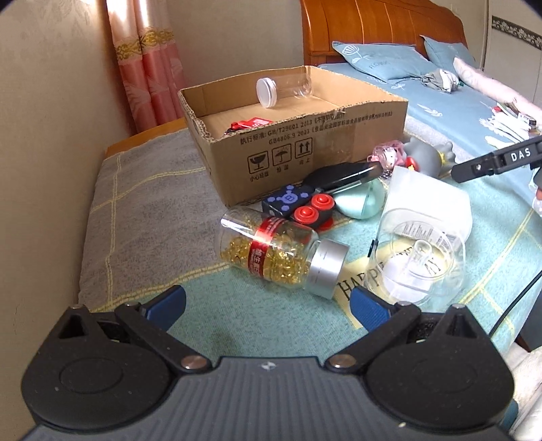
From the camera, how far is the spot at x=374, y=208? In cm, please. around 21.9 cm
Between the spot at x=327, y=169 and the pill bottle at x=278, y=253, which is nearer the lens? the pill bottle at x=278, y=253
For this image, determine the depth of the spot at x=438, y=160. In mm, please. around 227 mm
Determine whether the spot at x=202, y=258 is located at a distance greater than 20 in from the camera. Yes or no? no
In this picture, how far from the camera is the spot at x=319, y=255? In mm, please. around 155 mm
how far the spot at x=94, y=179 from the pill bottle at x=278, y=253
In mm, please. around 338 mm
